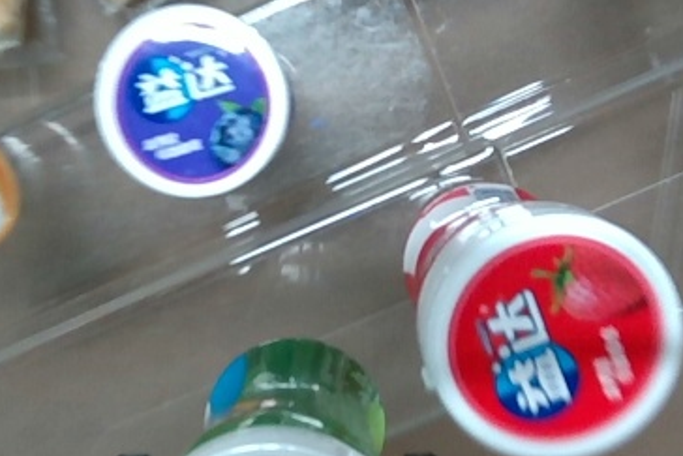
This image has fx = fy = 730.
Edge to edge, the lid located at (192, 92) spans 2.2 inches.
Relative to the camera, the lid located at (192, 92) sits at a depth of 8.1 inches.
